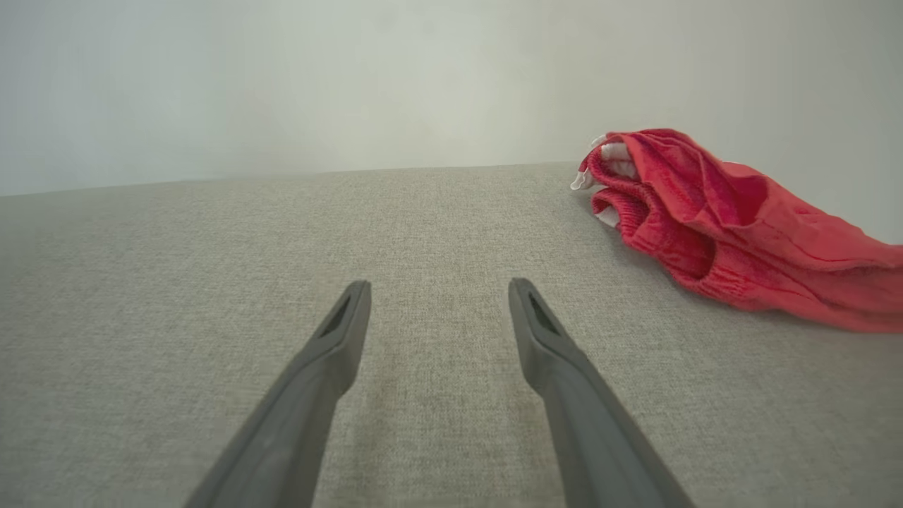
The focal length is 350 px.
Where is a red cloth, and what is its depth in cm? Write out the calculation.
Pixel: (750, 248)
Edges: (717, 298), (775, 182)
Apparent size = √((775 - 717)² + (298 - 182)²) = 130 px
Actual size ≈ 5.5 cm
Distance = focal length · actual size / apparent size = 350 · 5.5 / 130 = 14.8 cm
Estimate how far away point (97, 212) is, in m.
0.270
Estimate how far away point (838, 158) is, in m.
0.514
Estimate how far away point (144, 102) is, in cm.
46.2
